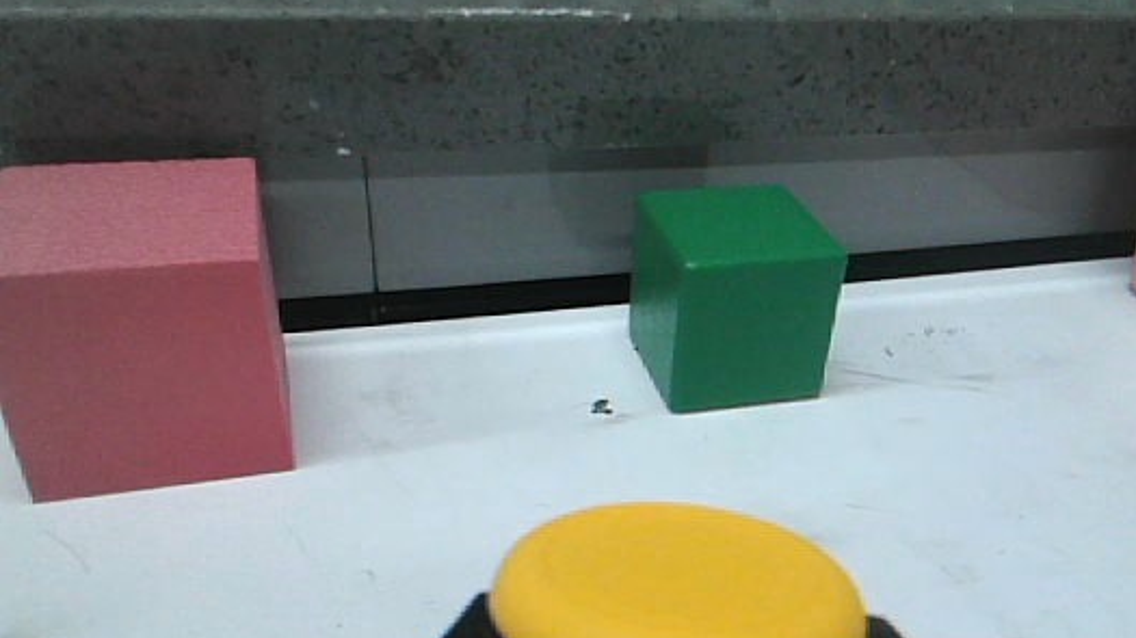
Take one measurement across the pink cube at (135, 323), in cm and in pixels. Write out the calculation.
Physical span ≈ 8.2 cm
Opposite edges: (120, 163), (151, 486)
Span in the image = √((151 - 120)² + (486 - 163)²) = 324 px
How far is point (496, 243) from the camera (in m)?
0.342
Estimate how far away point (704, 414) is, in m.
0.310
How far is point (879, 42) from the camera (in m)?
0.331
